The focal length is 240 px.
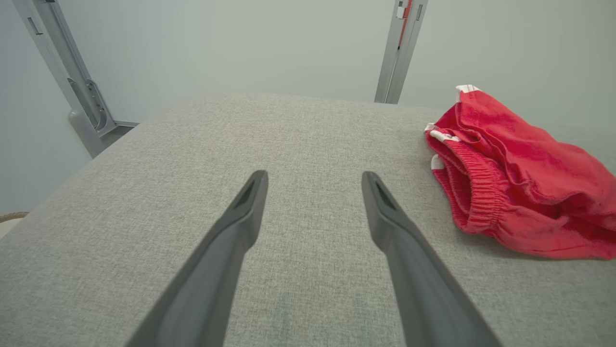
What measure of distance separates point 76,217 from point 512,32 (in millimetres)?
885

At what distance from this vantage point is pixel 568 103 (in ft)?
2.10

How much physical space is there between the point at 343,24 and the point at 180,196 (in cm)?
59.1

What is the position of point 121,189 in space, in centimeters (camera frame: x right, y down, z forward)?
(-18.6, 2.4, 22.6)

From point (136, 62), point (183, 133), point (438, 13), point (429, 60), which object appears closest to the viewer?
point (183, 133)

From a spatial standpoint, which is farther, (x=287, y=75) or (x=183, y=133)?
(x=287, y=75)

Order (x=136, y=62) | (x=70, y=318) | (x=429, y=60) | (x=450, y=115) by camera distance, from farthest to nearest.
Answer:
(x=136, y=62), (x=429, y=60), (x=450, y=115), (x=70, y=318)

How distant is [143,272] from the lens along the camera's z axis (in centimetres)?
16.4

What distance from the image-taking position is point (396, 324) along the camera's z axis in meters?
0.14

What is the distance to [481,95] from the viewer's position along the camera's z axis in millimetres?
245

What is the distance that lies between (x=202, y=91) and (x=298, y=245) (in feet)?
2.46

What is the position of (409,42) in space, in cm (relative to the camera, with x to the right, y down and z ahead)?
(26.2, -32.1, 61.0)

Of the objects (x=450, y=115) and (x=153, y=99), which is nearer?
(x=450, y=115)

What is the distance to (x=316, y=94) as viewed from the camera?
0.73 m

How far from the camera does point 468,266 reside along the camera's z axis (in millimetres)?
172

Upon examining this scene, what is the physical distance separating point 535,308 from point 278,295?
17.5cm

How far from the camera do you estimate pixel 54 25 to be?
67.2 centimetres

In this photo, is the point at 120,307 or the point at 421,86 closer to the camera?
the point at 120,307

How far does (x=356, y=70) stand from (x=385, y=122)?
395 mm

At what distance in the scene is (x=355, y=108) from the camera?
15.03 inches

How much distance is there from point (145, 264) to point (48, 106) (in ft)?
2.13

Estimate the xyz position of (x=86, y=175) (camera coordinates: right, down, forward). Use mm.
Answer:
(-248, 12, 251)

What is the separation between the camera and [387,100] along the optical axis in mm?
715
